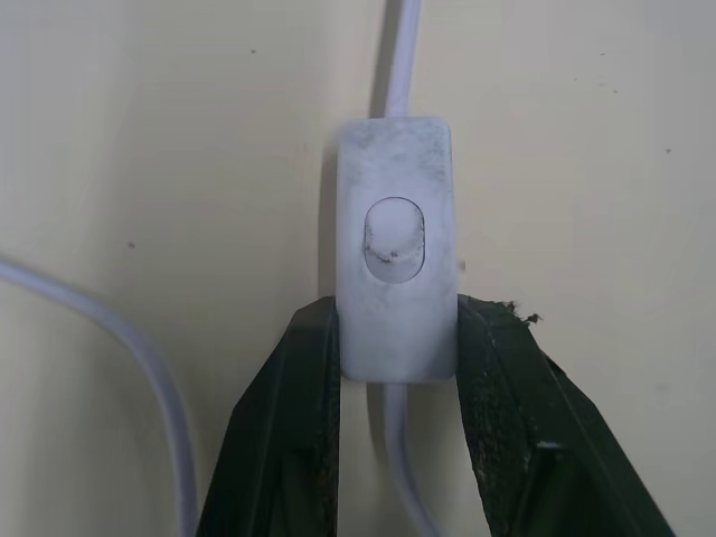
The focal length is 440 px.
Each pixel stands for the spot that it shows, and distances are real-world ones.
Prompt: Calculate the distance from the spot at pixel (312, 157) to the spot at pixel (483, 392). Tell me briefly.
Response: Close to 6.9 centimeters.

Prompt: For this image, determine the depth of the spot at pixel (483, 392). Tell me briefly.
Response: 7.3 centimeters.

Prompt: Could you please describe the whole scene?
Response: A black two-fingered gripper is positioned around a white inline switch on a pale surface. A white cord runs out of both ends of the switch, and another stretch of white cord curves across the left side. A few small dark specks are scattered over the surface.

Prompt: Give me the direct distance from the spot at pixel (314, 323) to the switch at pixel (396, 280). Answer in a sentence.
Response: The distance is about 1.9 centimeters.

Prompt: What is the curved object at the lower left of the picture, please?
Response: A white cord

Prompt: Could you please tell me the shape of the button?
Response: The button is an elongated oval with rounded ends.

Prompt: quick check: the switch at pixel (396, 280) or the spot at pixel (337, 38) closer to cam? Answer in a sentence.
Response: The switch at pixel (396, 280) is nearer.

